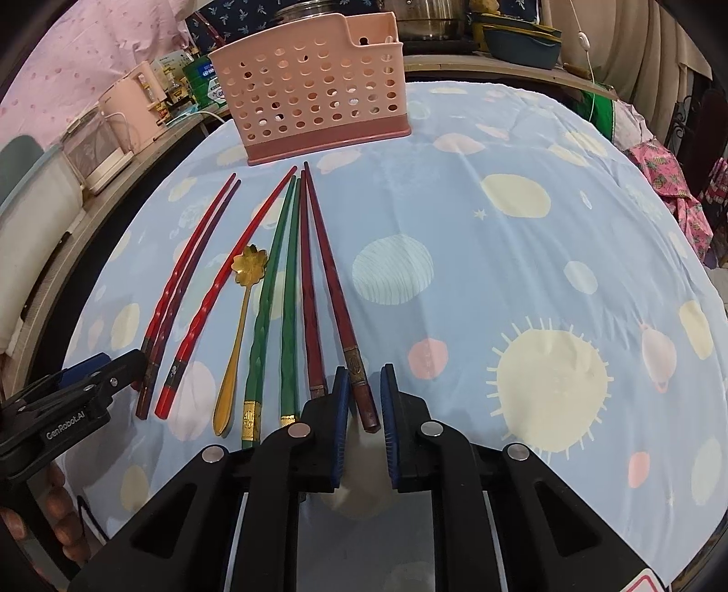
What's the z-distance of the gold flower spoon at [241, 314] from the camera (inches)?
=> 6.3 inches
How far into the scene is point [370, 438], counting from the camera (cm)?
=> 11.1 centimeters
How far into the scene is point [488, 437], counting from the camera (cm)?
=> 10.1 centimeters
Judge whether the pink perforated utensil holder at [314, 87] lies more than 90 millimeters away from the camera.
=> yes
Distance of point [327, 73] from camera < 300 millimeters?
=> yes
